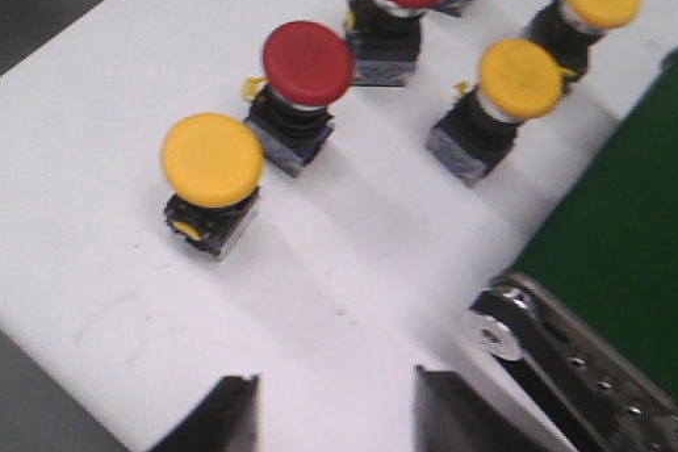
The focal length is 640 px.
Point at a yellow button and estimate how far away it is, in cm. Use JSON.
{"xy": [213, 160], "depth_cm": 24.4}
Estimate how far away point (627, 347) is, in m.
0.258
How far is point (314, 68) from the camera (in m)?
0.262
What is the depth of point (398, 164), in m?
0.341
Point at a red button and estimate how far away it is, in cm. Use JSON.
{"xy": [306, 62], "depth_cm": 26.3}
